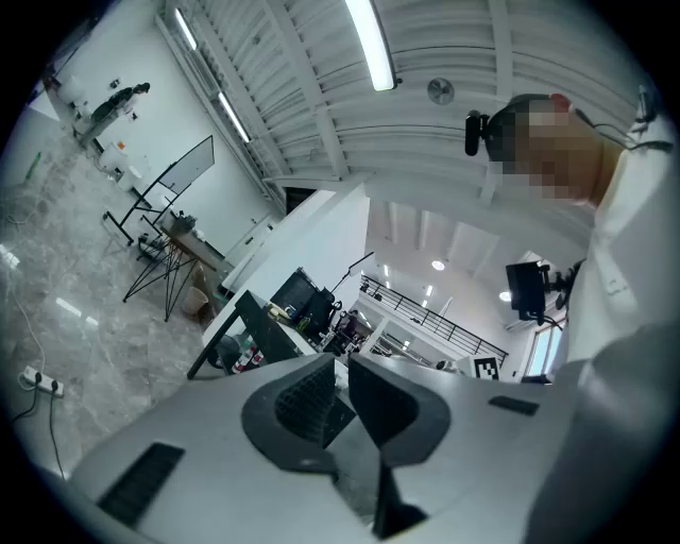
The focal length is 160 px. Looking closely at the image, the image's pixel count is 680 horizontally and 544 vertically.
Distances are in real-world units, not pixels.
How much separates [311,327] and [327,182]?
227.7cm

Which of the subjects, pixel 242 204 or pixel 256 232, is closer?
pixel 242 204

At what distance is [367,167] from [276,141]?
6.958 ft

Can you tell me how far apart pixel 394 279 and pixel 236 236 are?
22.044ft

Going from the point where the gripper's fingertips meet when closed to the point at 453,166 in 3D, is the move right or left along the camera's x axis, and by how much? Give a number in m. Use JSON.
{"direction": "right", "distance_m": 1.133}

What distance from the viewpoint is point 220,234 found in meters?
3.907

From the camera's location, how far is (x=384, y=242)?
8155 mm

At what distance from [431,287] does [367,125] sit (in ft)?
22.153

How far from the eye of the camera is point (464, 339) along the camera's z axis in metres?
5.142

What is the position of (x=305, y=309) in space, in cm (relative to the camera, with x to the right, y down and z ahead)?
(-54.6, 53.6, 237.8)

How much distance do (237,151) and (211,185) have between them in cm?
107.3

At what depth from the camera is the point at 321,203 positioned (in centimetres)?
269.0

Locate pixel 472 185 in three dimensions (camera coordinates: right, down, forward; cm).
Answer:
(137.2, -93.7, 128.6)

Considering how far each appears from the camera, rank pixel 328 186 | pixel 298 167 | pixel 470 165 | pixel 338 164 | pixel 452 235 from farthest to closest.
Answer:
pixel 452 235
pixel 298 167
pixel 328 186
pixel 338 164
pixel 470 165

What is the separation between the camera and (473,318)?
5494mm

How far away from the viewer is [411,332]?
5.778m

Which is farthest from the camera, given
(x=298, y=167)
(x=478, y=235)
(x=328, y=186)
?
(x=478, y=235)

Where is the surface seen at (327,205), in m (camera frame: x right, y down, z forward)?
(-0.169, -0.850, 1.888)

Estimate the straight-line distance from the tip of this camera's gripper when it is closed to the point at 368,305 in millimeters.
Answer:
6579

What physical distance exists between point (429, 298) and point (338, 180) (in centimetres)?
637.5

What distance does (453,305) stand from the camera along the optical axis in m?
6.049

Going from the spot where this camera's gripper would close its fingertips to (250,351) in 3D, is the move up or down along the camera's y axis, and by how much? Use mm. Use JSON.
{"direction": "down", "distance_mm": 477}

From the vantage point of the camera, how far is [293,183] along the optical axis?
3.015 metres

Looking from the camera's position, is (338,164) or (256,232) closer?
(338,164)

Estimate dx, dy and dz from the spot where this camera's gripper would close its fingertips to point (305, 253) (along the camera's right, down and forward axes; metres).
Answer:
(-0.420, -0.295, 1.699)

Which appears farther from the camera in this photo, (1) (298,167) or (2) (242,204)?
(2) (242,204)

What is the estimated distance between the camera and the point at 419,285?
689.3 centimetres
